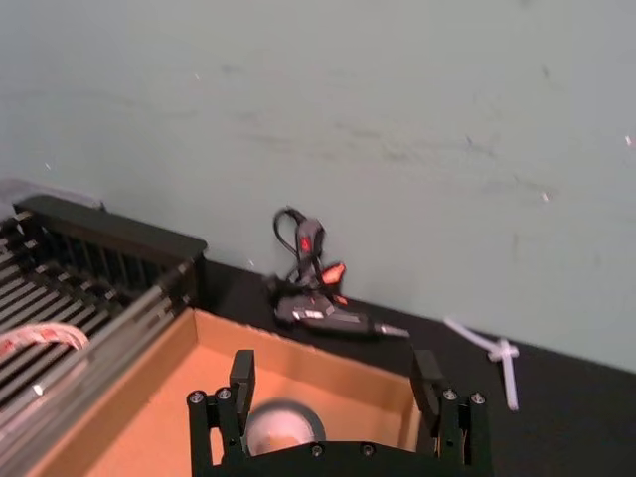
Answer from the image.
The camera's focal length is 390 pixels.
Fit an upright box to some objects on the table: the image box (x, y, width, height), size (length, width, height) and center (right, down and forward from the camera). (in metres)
1. white plastic part: [443, 318, 76, 93], [0.100, 0.030, 0.022], [0.155, 0.102, 0.349] m

